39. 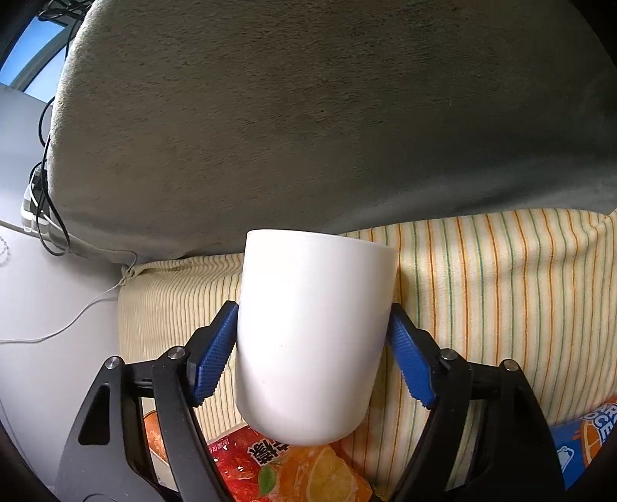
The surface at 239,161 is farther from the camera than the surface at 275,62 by 6 cm.
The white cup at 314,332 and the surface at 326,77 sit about 10 cm from each other.
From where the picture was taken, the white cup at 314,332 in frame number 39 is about 7 cm away.
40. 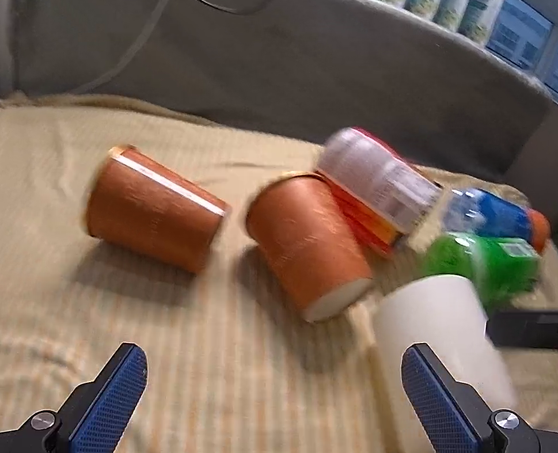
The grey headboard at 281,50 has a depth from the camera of 41 cm.
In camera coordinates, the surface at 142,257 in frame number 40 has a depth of 24 cm.
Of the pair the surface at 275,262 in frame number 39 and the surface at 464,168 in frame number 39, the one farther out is the surface at 464,168 in frame number 39.
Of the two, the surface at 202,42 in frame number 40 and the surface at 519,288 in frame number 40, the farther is the surface at 202,42 in frame number 40.
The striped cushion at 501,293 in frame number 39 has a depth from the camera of 9 cm.
